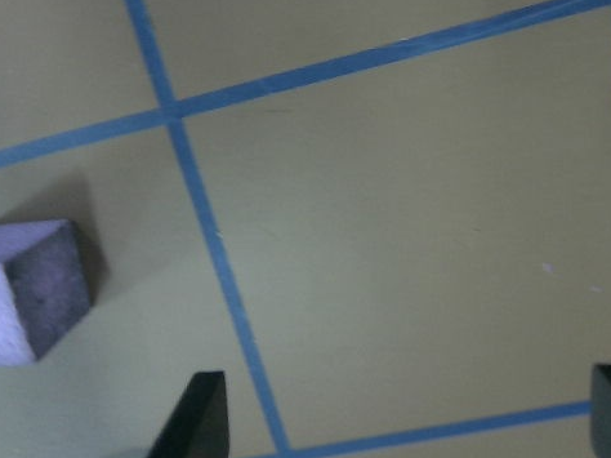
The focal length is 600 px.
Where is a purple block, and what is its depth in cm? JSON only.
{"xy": [14, 280], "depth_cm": 31.5}
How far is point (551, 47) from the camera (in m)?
0.32
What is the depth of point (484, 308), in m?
0.36
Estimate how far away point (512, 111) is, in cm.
32.8
